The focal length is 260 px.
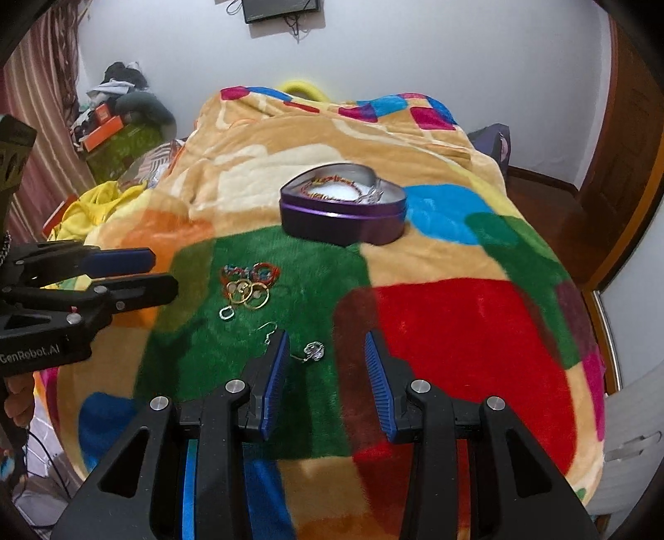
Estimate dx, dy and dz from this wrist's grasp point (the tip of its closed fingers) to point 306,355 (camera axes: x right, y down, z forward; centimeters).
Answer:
(-1.0, 0.7, 0.5)

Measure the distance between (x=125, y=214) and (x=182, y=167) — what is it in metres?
0.391

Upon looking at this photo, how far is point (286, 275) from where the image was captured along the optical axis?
0.584 feet

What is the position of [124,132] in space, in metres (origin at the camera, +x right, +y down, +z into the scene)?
(-1.232, -0.879, 1.039)

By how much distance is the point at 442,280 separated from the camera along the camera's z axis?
15.4cm

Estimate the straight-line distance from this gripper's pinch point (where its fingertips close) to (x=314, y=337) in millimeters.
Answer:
15

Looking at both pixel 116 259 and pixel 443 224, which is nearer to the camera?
pixel 116 259

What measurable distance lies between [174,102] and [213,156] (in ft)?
5.017

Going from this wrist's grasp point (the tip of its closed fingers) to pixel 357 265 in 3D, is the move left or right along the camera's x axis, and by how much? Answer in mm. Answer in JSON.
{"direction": "right", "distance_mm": 22}

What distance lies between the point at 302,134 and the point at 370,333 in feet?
1.061

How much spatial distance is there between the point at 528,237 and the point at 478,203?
66 mm

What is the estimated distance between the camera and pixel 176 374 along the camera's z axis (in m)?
0.124

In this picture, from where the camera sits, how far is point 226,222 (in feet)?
0.753

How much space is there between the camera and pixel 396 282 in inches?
6.32

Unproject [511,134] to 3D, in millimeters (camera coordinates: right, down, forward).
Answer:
(1169, -867, 1086)

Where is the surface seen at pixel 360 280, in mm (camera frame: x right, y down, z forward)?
(25, 4, 167)

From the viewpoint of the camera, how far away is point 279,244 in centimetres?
20.2

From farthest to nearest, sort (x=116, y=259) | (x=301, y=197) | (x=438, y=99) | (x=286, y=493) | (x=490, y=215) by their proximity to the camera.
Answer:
(x=438, y=99) → (x=490, y=215) → (x=301, y=197) → (x=116, y=259) → (x=286, y=493)

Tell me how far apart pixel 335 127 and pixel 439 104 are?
1.553ft

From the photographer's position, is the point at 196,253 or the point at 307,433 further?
the point at 196,253

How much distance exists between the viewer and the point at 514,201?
1130 mm

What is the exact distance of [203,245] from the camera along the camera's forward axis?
0.681 feet

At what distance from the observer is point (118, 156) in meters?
1.072

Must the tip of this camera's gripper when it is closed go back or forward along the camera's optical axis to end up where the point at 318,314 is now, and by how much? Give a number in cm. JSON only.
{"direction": "forward", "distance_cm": 2.5}

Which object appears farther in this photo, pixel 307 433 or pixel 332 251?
pixel 332 251

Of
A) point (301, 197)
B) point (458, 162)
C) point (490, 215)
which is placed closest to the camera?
point (301, 197)

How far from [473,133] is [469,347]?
59.25 inches
